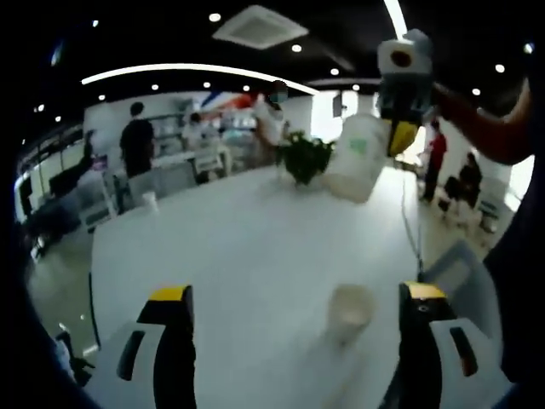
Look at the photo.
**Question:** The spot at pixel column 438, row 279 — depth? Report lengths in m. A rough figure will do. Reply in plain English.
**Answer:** I'd estimate 0.3 m.

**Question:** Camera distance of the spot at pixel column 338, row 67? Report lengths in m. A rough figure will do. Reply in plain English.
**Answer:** About 3.4 m.

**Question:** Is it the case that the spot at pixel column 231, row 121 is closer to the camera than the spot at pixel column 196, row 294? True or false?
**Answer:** False.

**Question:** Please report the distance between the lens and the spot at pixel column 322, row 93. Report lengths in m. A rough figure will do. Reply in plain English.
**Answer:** About 5.0 m from the camera.

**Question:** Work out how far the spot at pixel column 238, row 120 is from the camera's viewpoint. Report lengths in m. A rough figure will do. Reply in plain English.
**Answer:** Estimated at 4.9 m.

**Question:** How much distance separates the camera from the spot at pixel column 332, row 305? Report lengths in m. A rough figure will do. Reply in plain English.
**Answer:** Close to 0.2 m.

